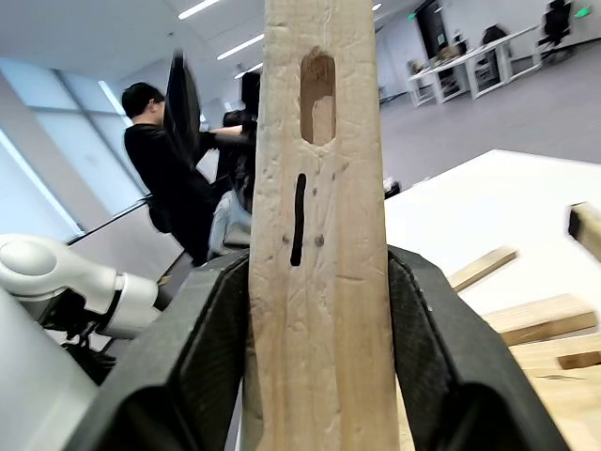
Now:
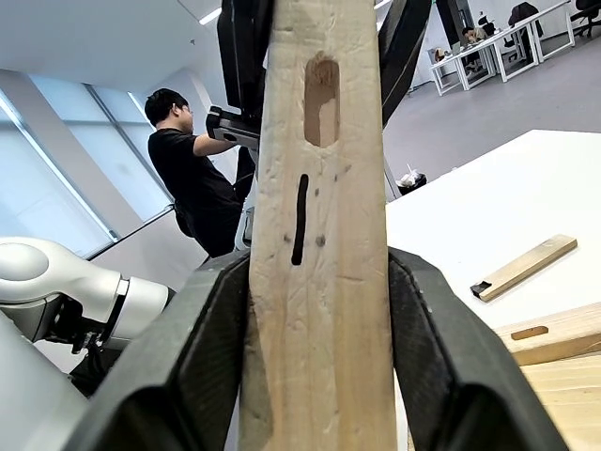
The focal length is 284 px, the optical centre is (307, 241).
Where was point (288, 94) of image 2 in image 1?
moved
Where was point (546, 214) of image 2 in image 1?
[495, 228]
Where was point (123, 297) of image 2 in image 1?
[120, 291]
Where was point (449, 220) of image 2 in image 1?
[415, 229]
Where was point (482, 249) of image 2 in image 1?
[441, 256]
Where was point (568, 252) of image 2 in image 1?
[509, 261]
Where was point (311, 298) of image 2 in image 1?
moved
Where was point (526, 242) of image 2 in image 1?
[477, 252]
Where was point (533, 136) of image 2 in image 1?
[494, 155]
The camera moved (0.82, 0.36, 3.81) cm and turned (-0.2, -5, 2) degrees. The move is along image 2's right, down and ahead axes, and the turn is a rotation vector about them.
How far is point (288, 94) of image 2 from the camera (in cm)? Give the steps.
Same point in image 1: it moved, so can't triangulate
Depth by eye ~ 8.7 cm
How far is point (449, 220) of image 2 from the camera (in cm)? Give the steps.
Same point in image 1: (415, 229)
Lens distortion: small
Without the rotation = (415, 229) rotated by (0.2, 5, -2) degrees = (444, 223)
Disparity in x = 444 - 449 = -5 px, too small to triangulate
Depth by eye ~ 55.6 cm
